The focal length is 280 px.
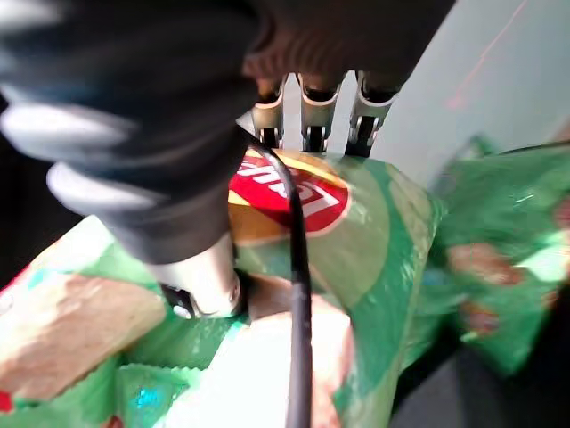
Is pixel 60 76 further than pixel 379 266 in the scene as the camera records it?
No

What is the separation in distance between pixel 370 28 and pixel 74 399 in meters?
0.12

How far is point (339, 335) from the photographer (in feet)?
0.26

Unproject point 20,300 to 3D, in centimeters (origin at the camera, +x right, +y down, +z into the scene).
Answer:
(-7.2, 2.1, 8.1)

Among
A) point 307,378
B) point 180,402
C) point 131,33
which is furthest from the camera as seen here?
point 180,402

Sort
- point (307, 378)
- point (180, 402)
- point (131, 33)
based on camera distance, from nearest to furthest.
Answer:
point (131, 33) < point (307, 378) < point (180, 402)

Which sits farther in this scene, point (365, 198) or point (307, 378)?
point (365, 198)

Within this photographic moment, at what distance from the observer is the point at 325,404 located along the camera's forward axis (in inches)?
2.78

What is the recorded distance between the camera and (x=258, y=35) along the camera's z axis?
0.05 meters

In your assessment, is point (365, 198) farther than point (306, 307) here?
Yes

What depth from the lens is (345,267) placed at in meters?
0.09

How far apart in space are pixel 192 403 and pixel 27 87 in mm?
86

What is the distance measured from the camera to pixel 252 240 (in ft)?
0.30

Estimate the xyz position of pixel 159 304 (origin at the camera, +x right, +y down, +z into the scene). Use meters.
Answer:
(-0.039, 0.027, 0.098)

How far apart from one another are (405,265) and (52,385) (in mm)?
120

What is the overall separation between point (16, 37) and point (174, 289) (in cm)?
6.4

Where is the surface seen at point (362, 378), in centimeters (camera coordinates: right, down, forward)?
(2.6, 4.3, 8.1)

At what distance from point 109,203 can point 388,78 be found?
0.329 ft

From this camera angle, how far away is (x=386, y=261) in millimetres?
104

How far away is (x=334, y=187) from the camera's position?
12.2 centimetres

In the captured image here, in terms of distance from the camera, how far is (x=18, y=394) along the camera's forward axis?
0.07 m

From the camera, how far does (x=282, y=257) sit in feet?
0.29
